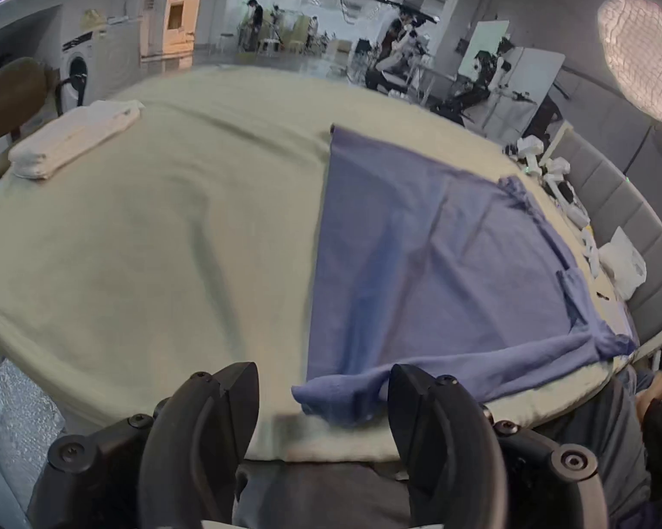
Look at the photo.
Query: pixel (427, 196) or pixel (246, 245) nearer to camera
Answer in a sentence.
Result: For pixel (427, 196) versus pixel (246, 245), closer to the camera is pixel (246, 245).
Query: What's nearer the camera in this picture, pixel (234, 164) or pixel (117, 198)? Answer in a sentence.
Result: Weighing pixel (234, 164) against pixel (117, 198) for camera distance, the nearer is pixel (117, 198).
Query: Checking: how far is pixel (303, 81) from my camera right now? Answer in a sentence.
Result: The depth of pixel (303, 81) is 67.7cm.
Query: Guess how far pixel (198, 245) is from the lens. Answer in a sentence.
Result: In this image, the depth of pixel (198, 245) is roughly 18.8cm.
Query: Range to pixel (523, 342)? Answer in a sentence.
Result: Measured from the camera, pixel (523, 342) is 20.8cm away.
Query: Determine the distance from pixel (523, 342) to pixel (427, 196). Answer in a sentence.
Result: The straight-line distance between pixel (523, 342) and pixel (427, 196) is 23.8cm.
